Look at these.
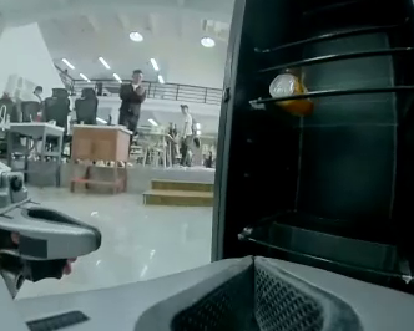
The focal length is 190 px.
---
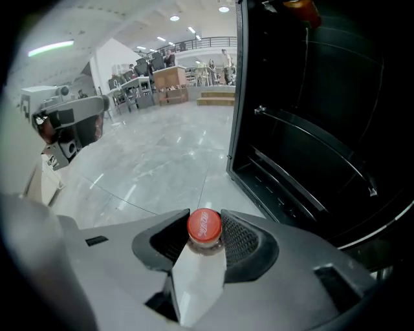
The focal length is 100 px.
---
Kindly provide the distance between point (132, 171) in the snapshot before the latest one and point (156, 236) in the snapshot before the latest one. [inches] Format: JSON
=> {"value_in": 64.4}
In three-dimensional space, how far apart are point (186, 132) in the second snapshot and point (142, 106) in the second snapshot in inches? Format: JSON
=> {"value_in": 106.6}
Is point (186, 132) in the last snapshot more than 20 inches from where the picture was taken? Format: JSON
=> {"value": true}
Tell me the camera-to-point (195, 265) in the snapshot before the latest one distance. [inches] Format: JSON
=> {"value_in": 28.3}
